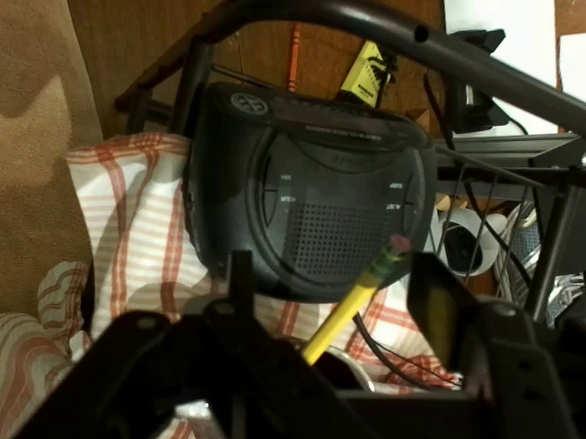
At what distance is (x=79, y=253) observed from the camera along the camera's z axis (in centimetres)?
53.1

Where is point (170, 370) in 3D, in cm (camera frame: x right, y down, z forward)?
(-2.8, 3.4, 11.1)

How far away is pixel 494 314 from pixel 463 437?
47mm

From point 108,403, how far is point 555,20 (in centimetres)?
92.6

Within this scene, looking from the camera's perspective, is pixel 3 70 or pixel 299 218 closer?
pixel 299 218

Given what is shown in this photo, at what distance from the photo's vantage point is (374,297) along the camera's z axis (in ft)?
1.028

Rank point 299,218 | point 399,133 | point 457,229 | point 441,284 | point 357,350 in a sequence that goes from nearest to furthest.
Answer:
point 441,284 < point 299,218 < point 399,133 < point 357,350 < point 457,229

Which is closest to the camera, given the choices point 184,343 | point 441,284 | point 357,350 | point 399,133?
point 184,343

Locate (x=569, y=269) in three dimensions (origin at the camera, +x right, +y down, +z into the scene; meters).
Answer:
(0.252, 0.047, 0.494)

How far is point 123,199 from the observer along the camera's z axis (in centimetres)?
26.8

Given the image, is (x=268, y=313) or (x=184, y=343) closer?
(x=184, y=343)

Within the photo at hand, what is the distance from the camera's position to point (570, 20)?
84.6cm

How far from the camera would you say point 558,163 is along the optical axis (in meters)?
0.461

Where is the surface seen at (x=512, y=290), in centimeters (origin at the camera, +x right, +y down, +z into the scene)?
(32.0, 10.6, 78.2)

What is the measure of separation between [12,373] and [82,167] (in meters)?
0.166

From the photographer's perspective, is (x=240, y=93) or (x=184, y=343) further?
(x=240, y=93)

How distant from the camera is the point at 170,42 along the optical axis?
0.558 meters

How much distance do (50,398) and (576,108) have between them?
255 mm

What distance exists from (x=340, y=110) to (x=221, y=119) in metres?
0.071

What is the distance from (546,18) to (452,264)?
40.6 centimetres

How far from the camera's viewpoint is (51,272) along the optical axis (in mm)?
440

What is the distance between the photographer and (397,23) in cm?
20.2

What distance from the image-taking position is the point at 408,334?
0.330 metres
